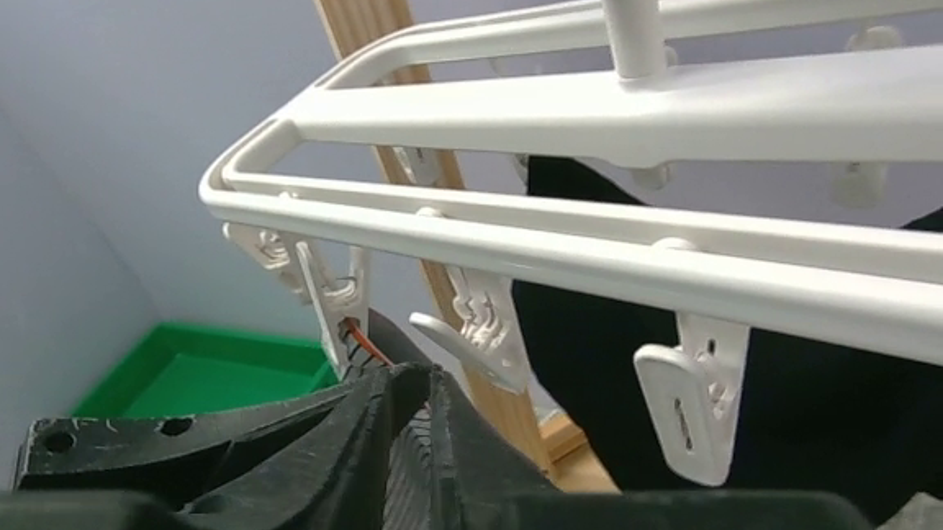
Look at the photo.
Gust hitting the white clip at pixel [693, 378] on its outward-facing side: would it move left or right in the photo?
=> left
Would a rightward sideways sweep of the gripper, in the camera's view, be the direction that could clip the white clip?
=> yes
